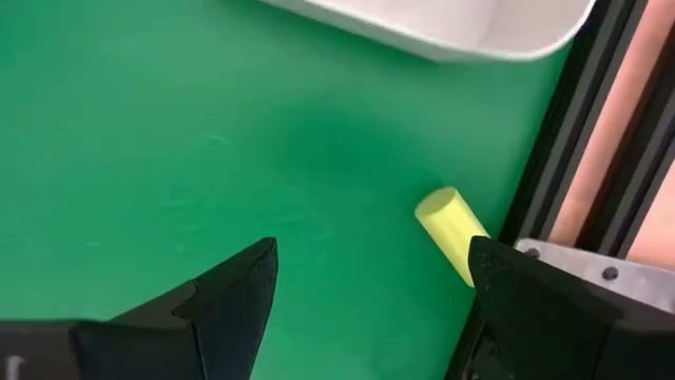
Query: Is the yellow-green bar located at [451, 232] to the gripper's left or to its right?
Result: right
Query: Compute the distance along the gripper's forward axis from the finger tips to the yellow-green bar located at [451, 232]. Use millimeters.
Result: 94 millimeters
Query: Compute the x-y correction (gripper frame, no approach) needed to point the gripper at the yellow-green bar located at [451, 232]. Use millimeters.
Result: right: 59 millimeters, down: 43 millimeters
